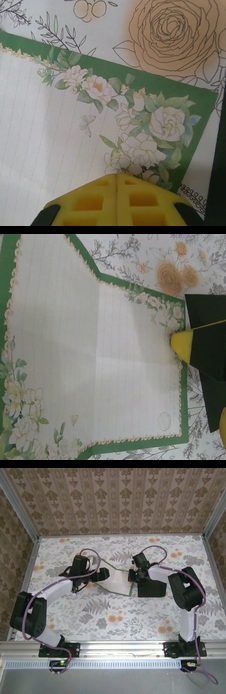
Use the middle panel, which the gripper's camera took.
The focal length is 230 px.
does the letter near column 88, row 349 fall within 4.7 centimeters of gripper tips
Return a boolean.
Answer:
False
